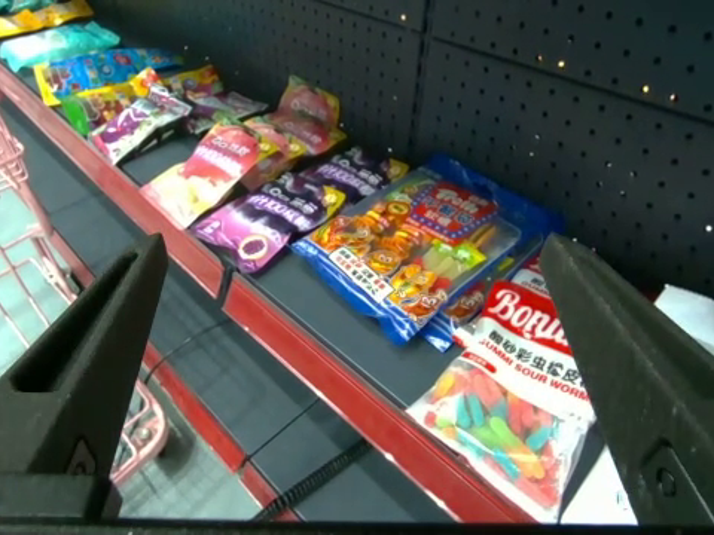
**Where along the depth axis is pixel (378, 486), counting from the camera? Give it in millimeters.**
745

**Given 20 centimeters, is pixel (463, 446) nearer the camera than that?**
no

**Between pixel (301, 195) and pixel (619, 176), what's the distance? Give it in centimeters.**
32.6

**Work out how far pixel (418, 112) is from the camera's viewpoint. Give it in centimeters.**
60.5

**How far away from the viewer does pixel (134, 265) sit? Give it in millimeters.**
105

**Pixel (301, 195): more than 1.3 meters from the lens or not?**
no

